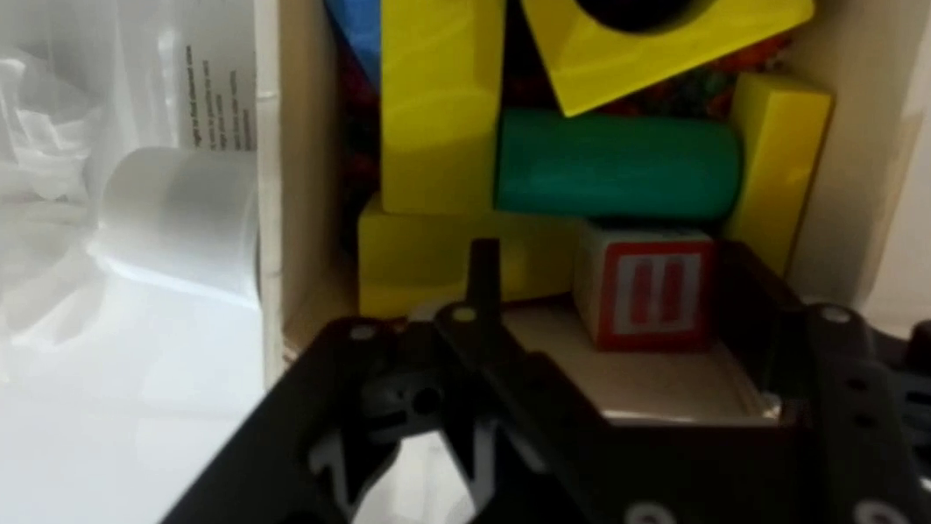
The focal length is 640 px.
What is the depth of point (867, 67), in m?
0.145
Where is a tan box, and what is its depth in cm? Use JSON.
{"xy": [270, 188], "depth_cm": 13.1}
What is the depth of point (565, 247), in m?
0.169
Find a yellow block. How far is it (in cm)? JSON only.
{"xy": [443, 93], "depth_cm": 14.9}
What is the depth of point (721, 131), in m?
0.162
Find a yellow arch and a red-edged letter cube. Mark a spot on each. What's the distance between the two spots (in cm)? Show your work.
Yellow arch: at (647, 63), depth: about 14.6 cm
Red-edged letter cube: at (654, 293), depth: about 15.7 cm
Difference in the image plane: about 5.4 cm
Depth difference = 15.7 - 14.6 = 1.1 cm
Straight-line distance = sqrt(difference in the image plane^2 + depth difference^2) = sqrt(5.4^2 + 1.1^2) = 5.5 cm
